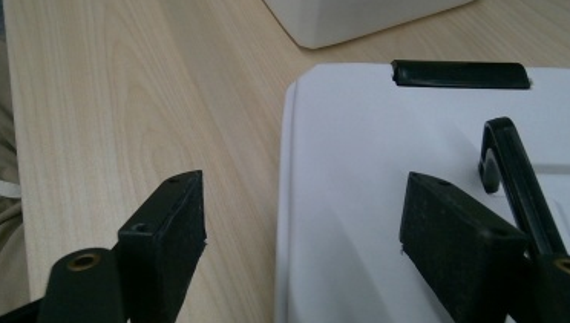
**Question:** How far from the camera would you say point 388,227 is?
**Answer:** 13.5 cm

**Question:** Does point 229,308 fall at a range of less than 9 cm from the camera?
**Answer:** no

**Question:** i need the depth for point 428,26
**Answer:** 24.0 cm

